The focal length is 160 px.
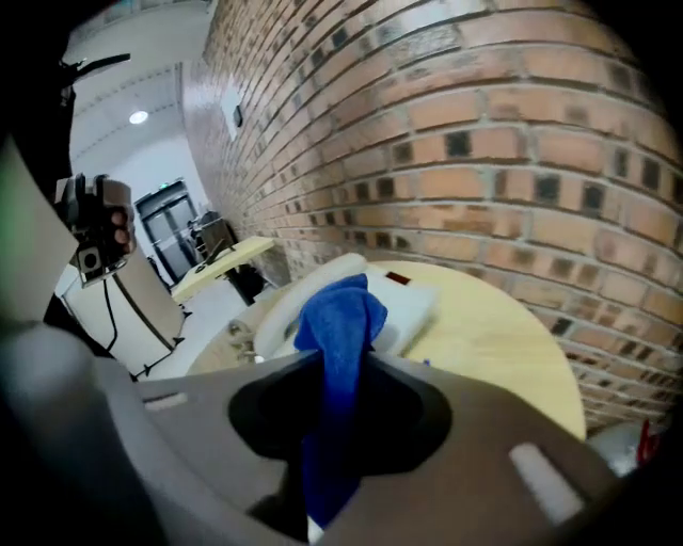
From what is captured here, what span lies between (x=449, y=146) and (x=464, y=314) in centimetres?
27.7

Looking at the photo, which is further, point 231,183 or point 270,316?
point 231,183

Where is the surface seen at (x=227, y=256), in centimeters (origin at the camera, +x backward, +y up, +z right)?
(-91.3, 10.3, -74.5)

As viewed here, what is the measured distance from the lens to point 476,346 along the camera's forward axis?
0.532ft

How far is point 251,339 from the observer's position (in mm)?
260

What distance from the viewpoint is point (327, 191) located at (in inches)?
18.18

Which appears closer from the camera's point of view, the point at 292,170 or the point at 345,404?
the point at 345,404

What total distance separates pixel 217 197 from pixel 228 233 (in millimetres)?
655

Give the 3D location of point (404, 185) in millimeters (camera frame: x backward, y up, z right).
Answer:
(-297, 181, 128)

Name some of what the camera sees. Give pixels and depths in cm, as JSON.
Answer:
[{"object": "cloth", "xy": [339, 320], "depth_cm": 9.9}, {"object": "phone", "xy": [416, 304], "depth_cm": 16.9}]

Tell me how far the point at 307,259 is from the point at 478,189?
0.73 meters

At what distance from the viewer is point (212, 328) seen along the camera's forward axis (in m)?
1.61

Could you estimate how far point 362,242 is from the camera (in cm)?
47.6

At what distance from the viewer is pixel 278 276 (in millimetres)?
1498

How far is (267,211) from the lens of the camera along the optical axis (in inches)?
34.60

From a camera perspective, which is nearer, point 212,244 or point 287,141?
point 287,141

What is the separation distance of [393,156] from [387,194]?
0.275 ft

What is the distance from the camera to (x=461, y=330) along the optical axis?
190 mm
